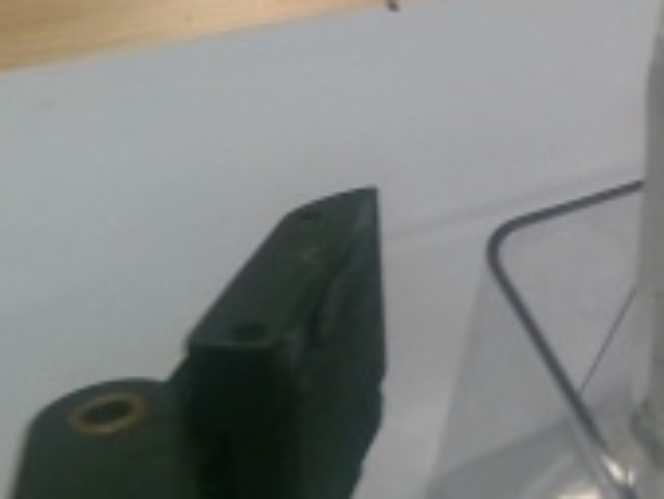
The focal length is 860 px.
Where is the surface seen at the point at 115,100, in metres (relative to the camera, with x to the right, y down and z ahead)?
(-0.066, -0.048, 0.292)

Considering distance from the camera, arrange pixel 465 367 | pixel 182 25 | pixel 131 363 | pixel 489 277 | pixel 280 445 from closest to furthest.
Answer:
pixel 280 445, pixel 489 277, pixel 465 367, pixel 131 363, pixel 182 25

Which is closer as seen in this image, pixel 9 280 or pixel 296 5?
pixel 9 280

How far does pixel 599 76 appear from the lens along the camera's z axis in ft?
0.994

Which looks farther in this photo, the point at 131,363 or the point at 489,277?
the point at 131,363

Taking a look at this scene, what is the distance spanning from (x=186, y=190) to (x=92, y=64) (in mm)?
62

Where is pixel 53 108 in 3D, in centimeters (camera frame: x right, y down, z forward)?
(-8.4, -4.4, 29.0)

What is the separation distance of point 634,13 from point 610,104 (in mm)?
56

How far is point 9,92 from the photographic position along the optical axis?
0.961 feet

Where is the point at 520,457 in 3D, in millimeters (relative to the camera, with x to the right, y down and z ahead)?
(32, 36, 144)

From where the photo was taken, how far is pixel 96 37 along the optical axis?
339 mm

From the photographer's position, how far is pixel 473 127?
287 millimetres

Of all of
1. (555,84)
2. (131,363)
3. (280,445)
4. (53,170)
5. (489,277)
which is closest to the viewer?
(280,445)

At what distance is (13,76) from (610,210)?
22.1cm

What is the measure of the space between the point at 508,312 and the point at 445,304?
118 mm

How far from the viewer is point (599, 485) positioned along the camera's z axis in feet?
0.369

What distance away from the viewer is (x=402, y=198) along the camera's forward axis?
0.268m

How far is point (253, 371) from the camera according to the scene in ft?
0.246

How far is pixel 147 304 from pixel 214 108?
2.99 inches

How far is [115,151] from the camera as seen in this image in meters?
0.279

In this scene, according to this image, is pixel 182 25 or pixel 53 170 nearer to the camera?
pixel 53 170

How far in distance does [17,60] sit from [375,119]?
13.1cm

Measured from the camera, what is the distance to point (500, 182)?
0.273m
